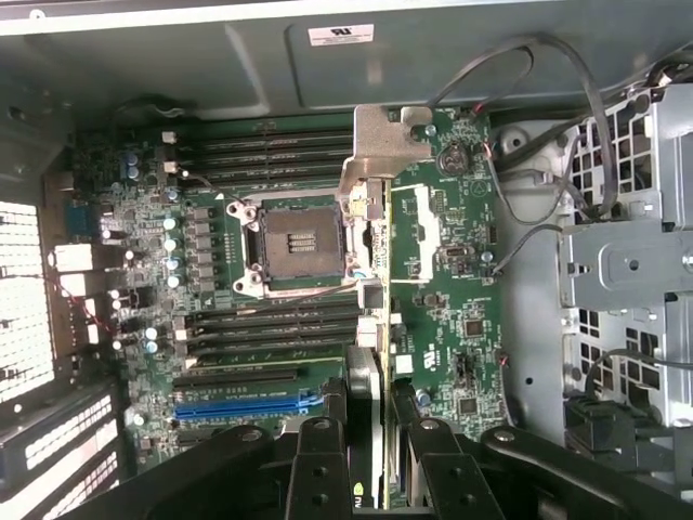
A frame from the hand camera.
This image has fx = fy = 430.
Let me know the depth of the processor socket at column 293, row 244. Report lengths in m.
0.308m
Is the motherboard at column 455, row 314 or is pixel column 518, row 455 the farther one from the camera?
the motherboard at column 455, row 314
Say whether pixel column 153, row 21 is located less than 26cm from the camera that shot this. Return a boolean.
true
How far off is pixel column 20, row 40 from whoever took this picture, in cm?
18.0cm
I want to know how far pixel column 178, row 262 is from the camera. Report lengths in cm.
30.2cm
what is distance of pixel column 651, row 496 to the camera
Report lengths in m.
0.077m
